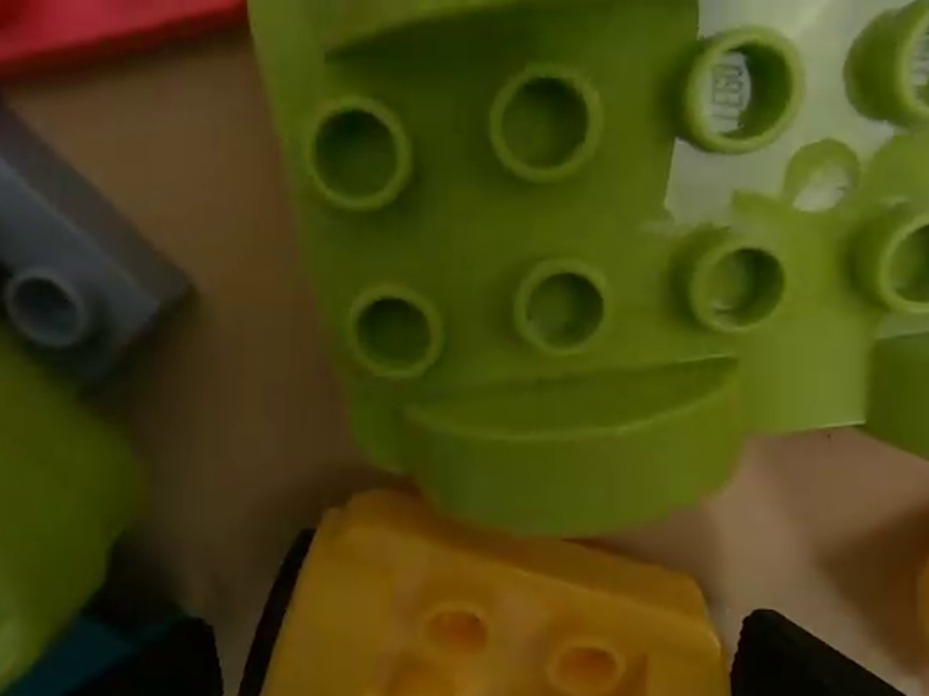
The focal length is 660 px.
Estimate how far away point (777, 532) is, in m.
0.100
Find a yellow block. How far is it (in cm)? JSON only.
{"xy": [655, 695], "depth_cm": 8.2}
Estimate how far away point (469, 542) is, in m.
0.082
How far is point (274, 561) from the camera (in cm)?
10.6
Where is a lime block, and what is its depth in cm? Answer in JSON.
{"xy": [21, 491], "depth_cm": 6.4}
